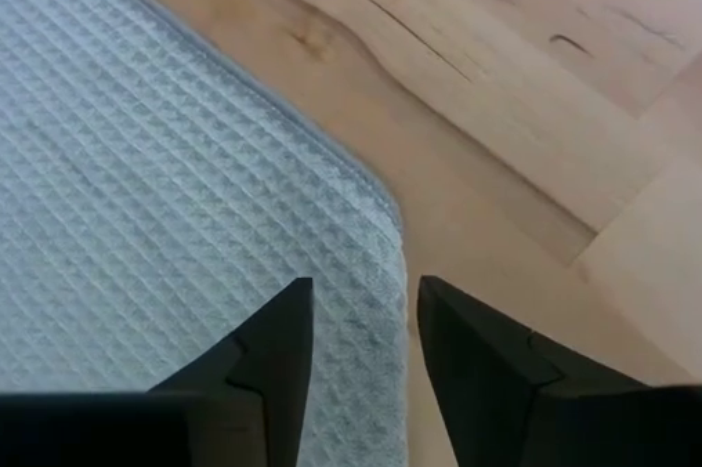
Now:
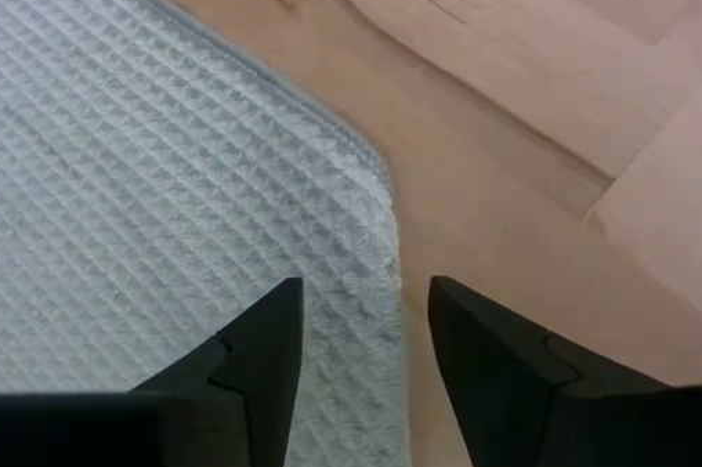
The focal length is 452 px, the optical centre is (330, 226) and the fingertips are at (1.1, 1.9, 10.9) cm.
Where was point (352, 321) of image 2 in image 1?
[363, 349]
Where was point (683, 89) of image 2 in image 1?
[659, 159]
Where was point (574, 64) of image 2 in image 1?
[567, 128]
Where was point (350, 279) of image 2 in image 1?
[362, 310]
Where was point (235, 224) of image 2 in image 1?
[255, 251]
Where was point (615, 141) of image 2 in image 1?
[600, 200]
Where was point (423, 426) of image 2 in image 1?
[420, 447]
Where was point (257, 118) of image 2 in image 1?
[279, 153]
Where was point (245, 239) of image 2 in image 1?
[264, 266]
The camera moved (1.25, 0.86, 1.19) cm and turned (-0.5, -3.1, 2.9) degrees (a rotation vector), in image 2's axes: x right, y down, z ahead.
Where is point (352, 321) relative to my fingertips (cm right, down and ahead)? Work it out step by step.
Same point in image 1: (363, 349)
Lens distortion: small
With the camera's turn undone = (363, 349) rotated by (0.5, 3.1, -2.9) degrees = (394, 343)
Parallax in x = 394 − 352 = 42 px
Pixels from centre = 394 − 330 = 64 px
Depth = (focal length × move right − pixels from centre × move ahead) / parallax = (452 × 1.25 − 64 × 1.19) / 42 = (565 − 76.16) / 42 = 488.84 / 42 = 11.6 cm
Right of the camera = (x − centre x) × depth / focal length = (352 − 330) × 11.6 / 452 = 0.6 cm
Down from the camera = (y − centre y) × depth / focal length = (321 − 226) × 11.6 / 452 = 2.4 cm
From the fingertips = (right, down, depth) − fingertips = (0.6, 2.4, 11.6) − (1.1, 1.9, 10.9) = (-0.5, 0.5, 0.7) cm
If I closed now, would that point be between the fingertips? yes
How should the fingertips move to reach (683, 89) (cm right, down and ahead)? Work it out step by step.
Same point in image 1: (659, 159)
Lens distortion: small
With the camera's turn undone = (659, 159) rotated by (0.5, 3.1, -2.9) degrees = (694, 134)
Parallax in y = 134 − 89 = 45 px
Pixels from centre = 134 − 226 = -92 px
Depth = (focal length × move down − pixels from centre × move ahead) / parallax = (452 × 0.86 − (-92) × 1.19) / 45 = (388.72 − (-109.48)) / 45 = 498.2 / 45 = 11.1 cm
Right of the camera = (x − centre x) × depth / focal length = (683 − 330) × 11.1 / 452 = 8.7 cm
Down from the camera = (y − centre y) × depth / focal length = (89 − 226) × 11.1 / 452 = -3.4 cm
From the fingertips = (right, down, depth) − fingertips = (8.7, -3.4, 11.1) − (1.1, 1.9, 10.9) = (7.6, -5.3, 0.2) cm
If I closed now, would that point be between the fingertips? no
